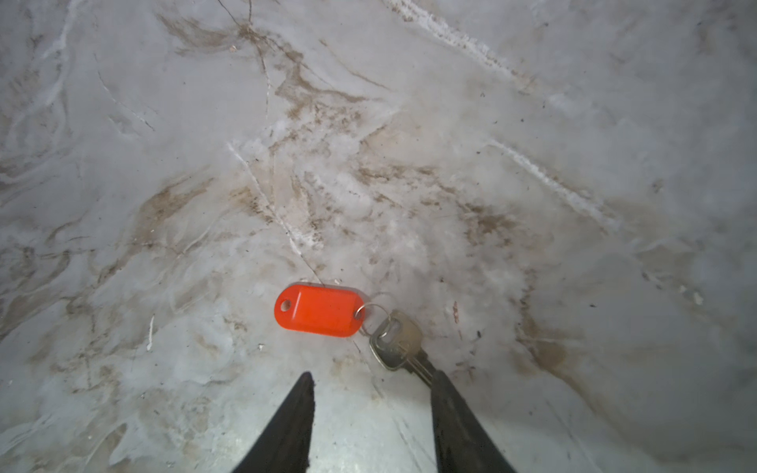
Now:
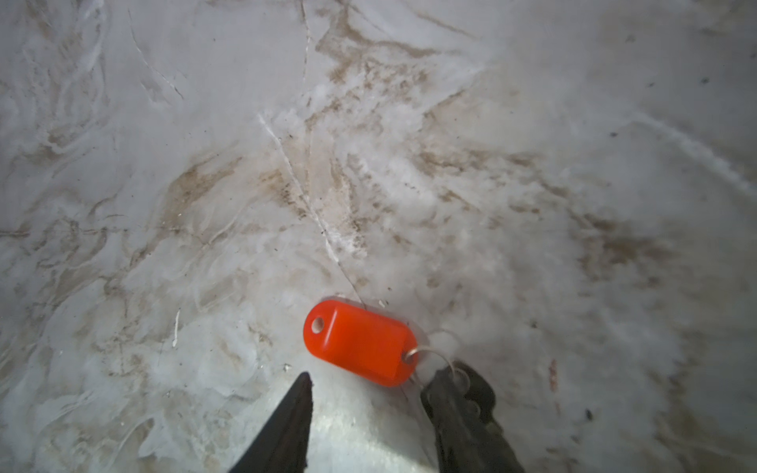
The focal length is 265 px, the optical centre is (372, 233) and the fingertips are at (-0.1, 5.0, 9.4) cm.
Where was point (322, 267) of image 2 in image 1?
[288, 260]
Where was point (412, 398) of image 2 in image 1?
[363, 348]
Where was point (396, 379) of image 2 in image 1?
[349, 332]
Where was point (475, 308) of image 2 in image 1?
[403, 274]
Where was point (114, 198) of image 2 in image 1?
[79, 222]
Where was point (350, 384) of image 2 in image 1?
[315, 348]
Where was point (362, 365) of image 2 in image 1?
[323, 327]
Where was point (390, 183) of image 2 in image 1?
[338, 191]
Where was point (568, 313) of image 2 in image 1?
[461, 269]
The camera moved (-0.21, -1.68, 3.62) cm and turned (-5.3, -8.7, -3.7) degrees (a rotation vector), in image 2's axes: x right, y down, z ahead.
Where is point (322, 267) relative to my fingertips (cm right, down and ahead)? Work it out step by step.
Match in image 1: (288, 260)
Lens distortion: small
Corrected for the turn = (288, 260) rotated by (5.3, 8.7, 3.7) degrees = (330, 231)
Disparity in y = 231 - 267 = -36 px
Pixels from centre = 231 - 233 = -2 px
Depth = (focal length * move down - pixels from centre * move ahead) / disparity = (265 * (-1.68) - (-2) * 3.62) / (-36) = (-445.2 - (-7.24)) / (-36) = -437.96 / (-36) = 12.2 cm
Right of the camera ≈ -2.3 cm
Down from the camera ≈ 1.4 cm
From the fingertips = (right, down, depth) - fingertips = (-2.3, 1.4, 12.2) - (-0.1, 5.0, 9.4) = (-2.2, -3.6, 2.8) cm
Between the fingers? no
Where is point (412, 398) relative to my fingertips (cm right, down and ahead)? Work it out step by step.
Match in image 1: (363, 348)
Lens distortion: small
Corrected for the turn = (363, 348) rotated by (5.3, 8.7, 3.7) degrees = (397, 321)
Disparity in y = 321 - 398 = -77 px
Pixels from centre = 321 - 233 = 88 px
Depth = (focal length * move down - pixels from centre * move ahead) / disparity = (265 * (-1.68) - 88 * 3.62) / (-77) = (-445.2 - 318.56) / (-77) = -763.76 / (-77) = 9.9 cm
Right of the camera ≈ 1.5 cm
Down from the camera ≈ 5.8 cm
From the fingertips = (right, down, depth) - fingertips = (1.5, 5.8, 9.9) - (-0.1, 5.0, 9.4) = (1.6, 0.8, 0.5) cm
Between the fingers? yes
